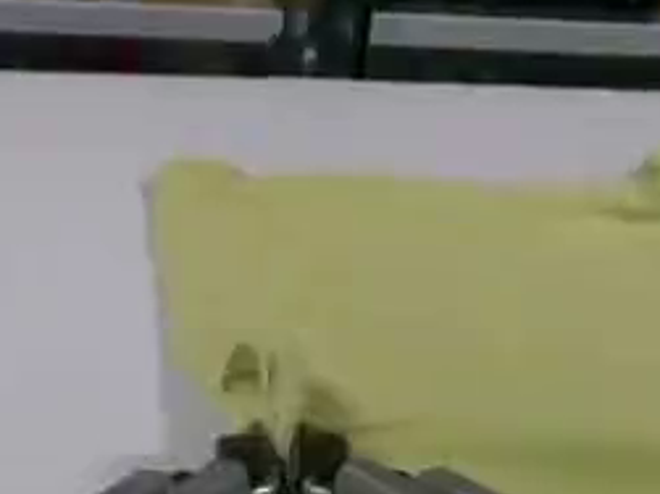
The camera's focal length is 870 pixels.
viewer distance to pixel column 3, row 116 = 466 millimetres.
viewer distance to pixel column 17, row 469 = 236 millimetres.
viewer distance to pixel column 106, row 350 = 291 millimetres.
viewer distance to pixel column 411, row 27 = 1094 millimetres.
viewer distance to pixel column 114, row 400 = 269 millimetres.
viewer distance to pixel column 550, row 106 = 602 millimetres.
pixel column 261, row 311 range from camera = 311 millimetres.
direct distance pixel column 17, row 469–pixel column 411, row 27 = 940 millimetres.
